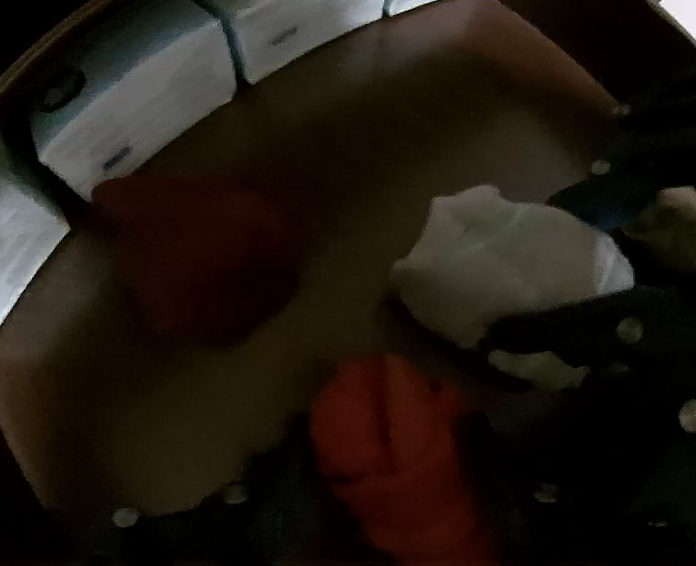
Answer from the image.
Query: how far away is point <441, 160> from the camera in this shot
Answer in a sentence.
Result: From the lens, point <441, 160> is about 16.5 centimetres away.
Query: What is the depth value of the orange underwear located at <400, 459>? Answer in a sentence.
Result: The distance between the lens and the orange underwear located at <400, 459> is 8.9 centimetres.
Query: Need depth of point <188, 287> from the camera. Answer in a sentence.
Result: Judging by eye, point <188, 287> is 12.0 centimetres from the camera.
Query: Estimate the true distance between point <246, 458> and the orange underwear located at <400, 459>. Reply in plain English.
Result: Straight-line distance, point <246, 458> to the orange underwear located at <400, 459>: 7.1 centimetres.
Query: Estimate depth: point <246, 458>. Answer in a sentence.
Result: The depth of point <246, 458> is 13.1 centimetres.
Query: Need to know if point <491, 138> is further from the camera than point <486, 386>. (Y/N)
Result: Y
Query: Please tell me the depth of point <275, 252> as seen from the camera. Answer in a sentence.
Result: Seen from the camera, point <275, 252> lies at a depth of 13.6 centimetres.
Query: please estimate depth for point <363, 273>
Answer in a sentence.
Result: The distance between the lens and point <363, 273> is 15.1 centimetres.
